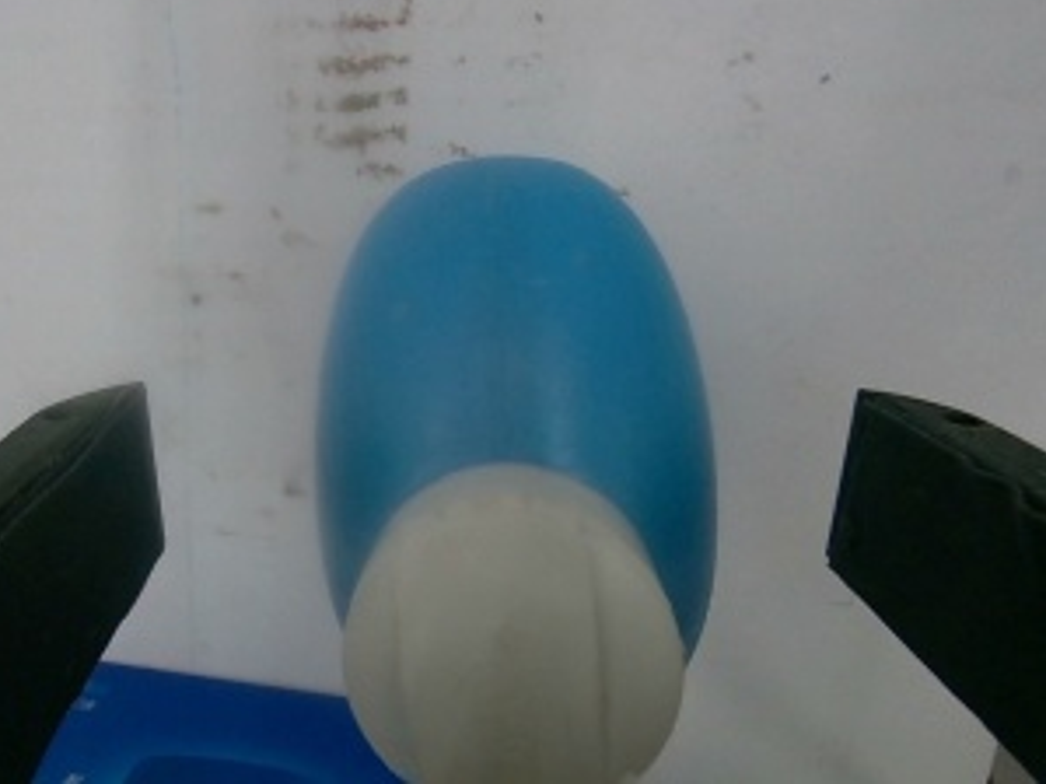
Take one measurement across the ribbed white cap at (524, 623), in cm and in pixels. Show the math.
Real size ~ 3.2 cm
Edge pixels: (344, 623), (673, 623)
Apparent size = 673 - 344 = 329 px
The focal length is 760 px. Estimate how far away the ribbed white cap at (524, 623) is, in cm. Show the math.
Distance from the camera = focal length * real size / apparent size = 760 * 3.2 / 329 = 7.4 cm
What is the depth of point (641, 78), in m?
0.23
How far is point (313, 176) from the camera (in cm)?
25.0
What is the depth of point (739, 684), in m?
0.27
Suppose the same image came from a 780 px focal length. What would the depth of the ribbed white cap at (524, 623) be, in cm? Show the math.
Distance from the camera = focal length * real size / apparent size = 780 * 3.2 / 329 = 7.6 cm
